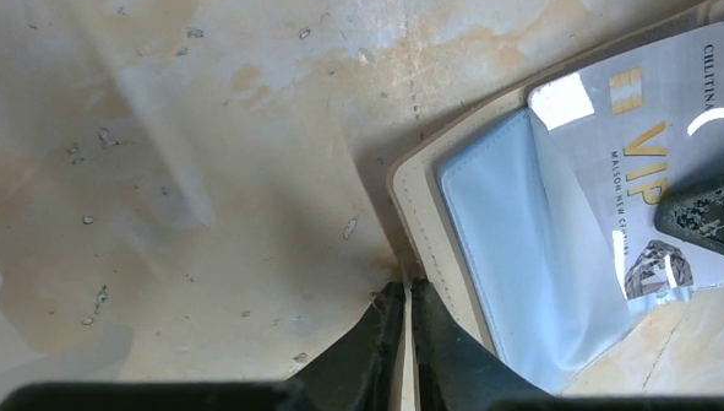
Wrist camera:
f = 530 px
| camera-to-point at [624, 328] distance | 176 millimetres |
| the point at [624, 328] to the point at [409, 280] dist | 84 millimetres |
| the point at [134, 346] camera depth | 135 millimetres |
